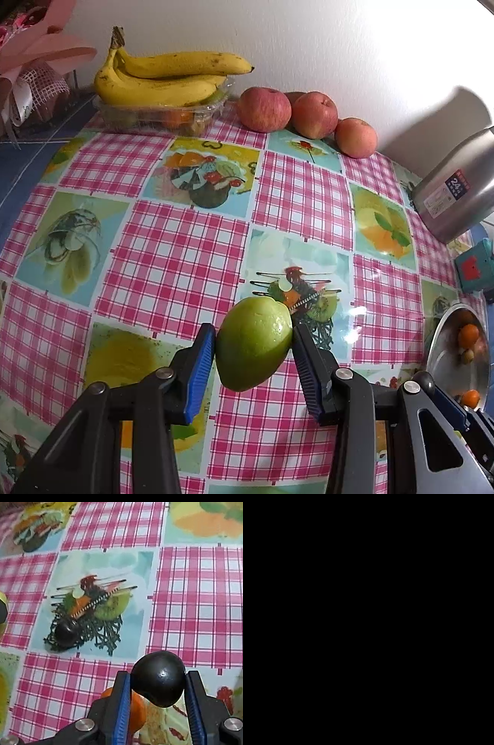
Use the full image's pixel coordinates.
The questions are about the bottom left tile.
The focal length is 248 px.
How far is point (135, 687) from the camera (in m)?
0.119
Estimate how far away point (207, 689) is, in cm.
18.2
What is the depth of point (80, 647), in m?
0.218
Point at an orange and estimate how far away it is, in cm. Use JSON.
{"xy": [136, 713], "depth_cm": 16.5}
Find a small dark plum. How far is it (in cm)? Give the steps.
Location: (159, 679)
Endpoints: (145, 698), (175, 654)
Apparent span = √((175 − 145)² + (698 − 654)²) = 53 px
Actual span ≈ 2.7 cm
Depth = focal length × actual span / apparent span = 248 × 2.7 / 53 = 12.6 cm
